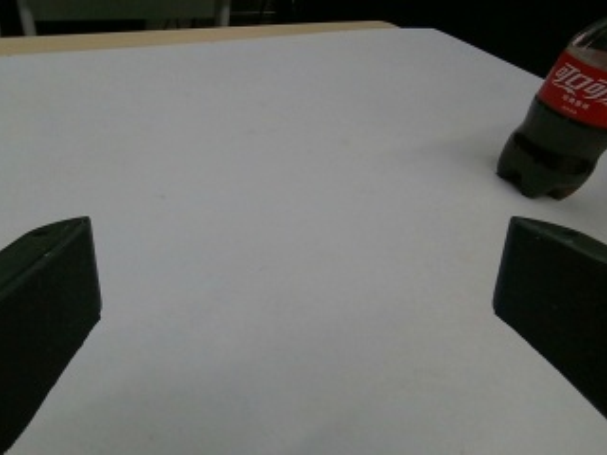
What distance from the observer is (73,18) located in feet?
4.715

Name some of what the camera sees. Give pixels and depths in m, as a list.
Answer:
- bottle (579,107): 0.290 m

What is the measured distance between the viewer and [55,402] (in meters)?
0.149

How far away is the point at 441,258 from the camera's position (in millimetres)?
262

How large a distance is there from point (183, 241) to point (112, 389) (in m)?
0.087

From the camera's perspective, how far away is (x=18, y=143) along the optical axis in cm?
25.2

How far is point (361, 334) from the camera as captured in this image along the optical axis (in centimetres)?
20.6

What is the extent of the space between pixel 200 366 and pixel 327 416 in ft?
0.189

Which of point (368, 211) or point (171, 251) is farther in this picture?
point (368, 211)

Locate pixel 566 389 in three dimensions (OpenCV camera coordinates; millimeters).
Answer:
(129, 80, 213)

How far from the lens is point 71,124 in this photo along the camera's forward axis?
11.02 inches

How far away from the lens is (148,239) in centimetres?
21.8

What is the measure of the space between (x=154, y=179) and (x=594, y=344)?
23.7 cm

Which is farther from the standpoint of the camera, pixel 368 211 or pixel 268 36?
pixel 268 36

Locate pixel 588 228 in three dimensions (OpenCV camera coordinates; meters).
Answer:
(0.213, 0.001, 0.326)

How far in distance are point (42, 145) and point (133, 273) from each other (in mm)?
128

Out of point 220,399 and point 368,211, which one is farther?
point 368,211

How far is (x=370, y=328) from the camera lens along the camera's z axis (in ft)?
0.690
